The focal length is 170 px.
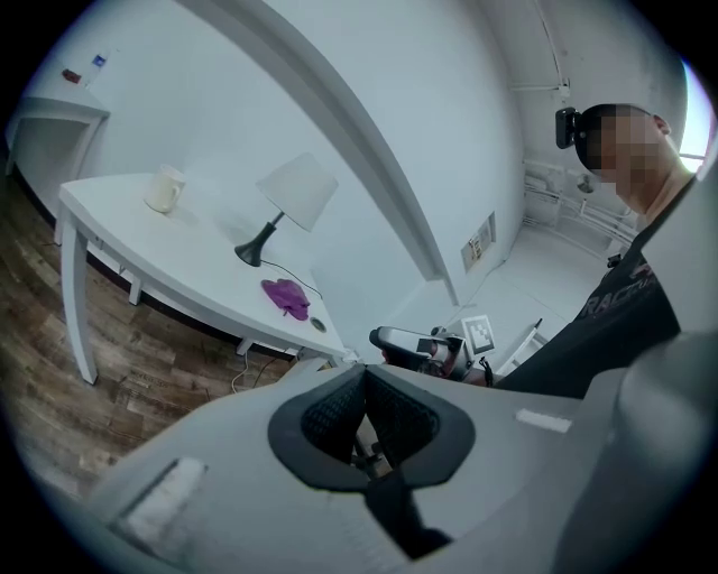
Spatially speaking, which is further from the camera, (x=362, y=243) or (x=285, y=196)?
(x=362, y=243)

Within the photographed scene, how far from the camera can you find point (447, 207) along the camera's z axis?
3.218ft

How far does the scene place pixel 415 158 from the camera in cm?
72.1

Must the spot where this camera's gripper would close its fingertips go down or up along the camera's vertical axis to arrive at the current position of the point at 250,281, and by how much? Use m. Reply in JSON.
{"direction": "up", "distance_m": 0.056}

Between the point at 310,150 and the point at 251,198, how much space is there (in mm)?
340

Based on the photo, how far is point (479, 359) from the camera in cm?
21.2

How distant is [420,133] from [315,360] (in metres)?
1.095

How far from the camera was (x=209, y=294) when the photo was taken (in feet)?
0.839

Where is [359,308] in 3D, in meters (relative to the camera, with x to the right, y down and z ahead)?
(-0.009, 0.202, 1.304)

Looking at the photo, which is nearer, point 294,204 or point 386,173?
point 294,204

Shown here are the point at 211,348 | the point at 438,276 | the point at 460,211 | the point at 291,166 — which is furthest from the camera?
the point at 438,276

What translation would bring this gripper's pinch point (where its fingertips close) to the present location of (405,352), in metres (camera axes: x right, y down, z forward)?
(0.055, 0.045, 0.115)

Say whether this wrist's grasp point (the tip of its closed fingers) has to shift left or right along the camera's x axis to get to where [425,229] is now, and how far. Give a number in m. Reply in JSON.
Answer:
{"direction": "right", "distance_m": 0.413}

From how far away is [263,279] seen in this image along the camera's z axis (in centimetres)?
44.2

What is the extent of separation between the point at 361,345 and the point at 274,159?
153.5 cm

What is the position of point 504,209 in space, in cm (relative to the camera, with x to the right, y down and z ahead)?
(144.9, -74.7, 133.5)

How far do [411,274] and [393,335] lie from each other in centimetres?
119.4

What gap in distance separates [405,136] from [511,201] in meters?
1.549

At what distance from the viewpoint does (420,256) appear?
1.299 metres

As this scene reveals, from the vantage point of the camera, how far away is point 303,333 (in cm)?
42.4

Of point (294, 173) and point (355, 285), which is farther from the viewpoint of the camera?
point (355, 285)

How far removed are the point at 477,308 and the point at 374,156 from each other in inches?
73.75

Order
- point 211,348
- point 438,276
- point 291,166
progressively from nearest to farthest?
point 291,166, point 211,348, point 438,276

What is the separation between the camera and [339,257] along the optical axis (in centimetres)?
99.7

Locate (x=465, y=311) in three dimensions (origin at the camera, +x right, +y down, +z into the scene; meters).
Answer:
(1.222, 0.333, 1.801)

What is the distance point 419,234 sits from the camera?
3.823ft

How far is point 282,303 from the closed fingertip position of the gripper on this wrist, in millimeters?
382
